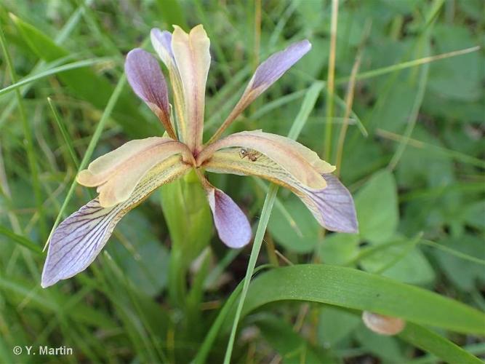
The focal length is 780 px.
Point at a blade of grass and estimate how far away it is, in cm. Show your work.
Location: (90, 148)
Edges: (43, 249), (123, 74)
Span in the image = √((123 - 43)² + (249 - 74)²) = 192 px
True span ≈ 5.0 cm
Depth = focal length × true span / span in the image = 780 × 5.0 / 192 = 20.3 cm
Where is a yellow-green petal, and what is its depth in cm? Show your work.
Location: (98, 226)
Edges: (41, 282), (179, 157)
Span in the image = √((179 - 41)² + (282 - 157)²) = 186 px
True span ≈ 4.0 cm
Depth = focal length × true span / span in the image = 780 × 4.0 / 186 = 16.8 cm
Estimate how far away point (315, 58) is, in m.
0.256
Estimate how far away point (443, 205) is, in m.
0.261
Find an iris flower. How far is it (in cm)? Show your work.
Location: (192, 153)
Edges: (50, 239), (288, 138)
Span in the image = √((288 - 50)² + (239 - 138)²) = 259 px
True span ≈ 5.9 cm
Depth = focal length × true span / span in the image = 780 × 5.9 / 259 = 17.8 cm
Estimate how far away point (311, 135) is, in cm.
26.5
